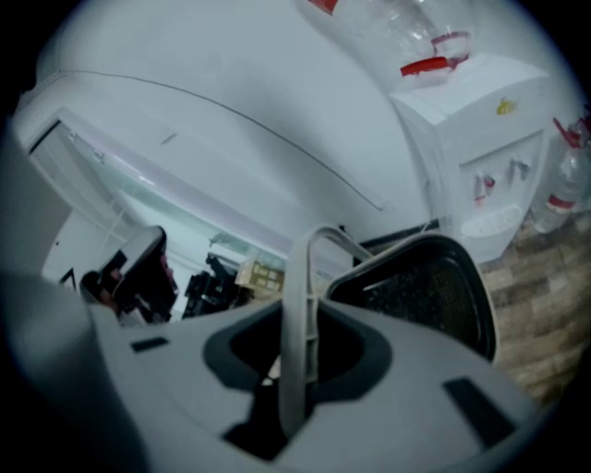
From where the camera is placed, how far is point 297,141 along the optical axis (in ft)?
1.51

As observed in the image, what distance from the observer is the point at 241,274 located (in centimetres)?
186.3

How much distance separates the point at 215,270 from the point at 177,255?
1532 millimetres

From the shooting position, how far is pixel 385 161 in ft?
1.45

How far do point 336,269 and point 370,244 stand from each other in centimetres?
31.7

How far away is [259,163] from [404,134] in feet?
1.88

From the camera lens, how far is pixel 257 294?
2.18m

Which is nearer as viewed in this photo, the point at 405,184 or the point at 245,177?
the point at 405,184

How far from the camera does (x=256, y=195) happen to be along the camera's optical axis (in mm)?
636

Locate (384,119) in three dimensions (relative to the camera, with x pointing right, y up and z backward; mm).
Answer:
(273, 359, -324)

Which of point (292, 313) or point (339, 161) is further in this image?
point (339, 161)

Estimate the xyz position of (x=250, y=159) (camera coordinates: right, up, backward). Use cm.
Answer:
(-20.8, 32.5, -55.3)

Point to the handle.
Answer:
(300, 304)

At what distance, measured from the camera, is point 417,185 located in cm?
47.4

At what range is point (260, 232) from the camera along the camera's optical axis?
610 millimetres

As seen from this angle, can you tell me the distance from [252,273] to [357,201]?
4.697 feet

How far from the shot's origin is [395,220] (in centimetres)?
68.0
